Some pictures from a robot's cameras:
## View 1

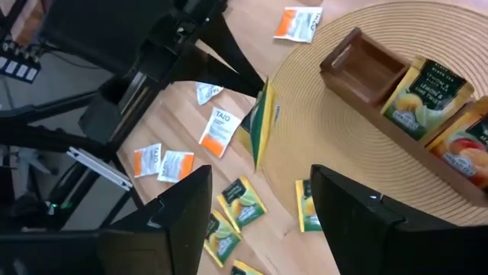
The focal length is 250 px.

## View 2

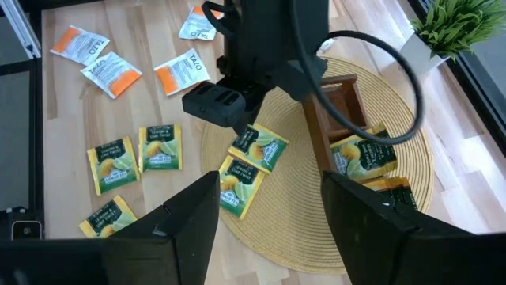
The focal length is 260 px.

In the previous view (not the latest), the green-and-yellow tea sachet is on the right.
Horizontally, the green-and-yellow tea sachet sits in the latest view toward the left.
